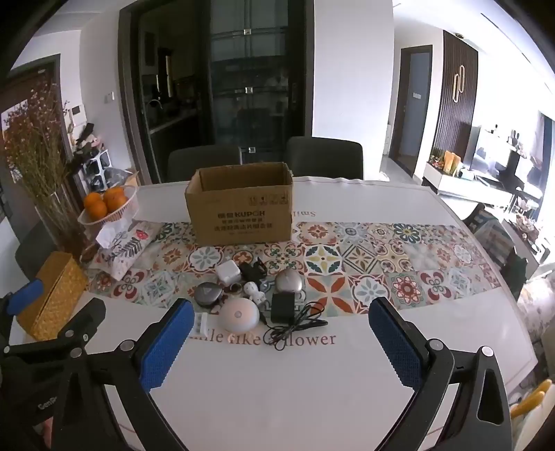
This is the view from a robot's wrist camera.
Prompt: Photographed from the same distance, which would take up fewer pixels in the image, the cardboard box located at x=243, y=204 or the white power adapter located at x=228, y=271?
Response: The white power adapter

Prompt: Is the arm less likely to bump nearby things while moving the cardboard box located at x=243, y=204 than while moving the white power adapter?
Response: No

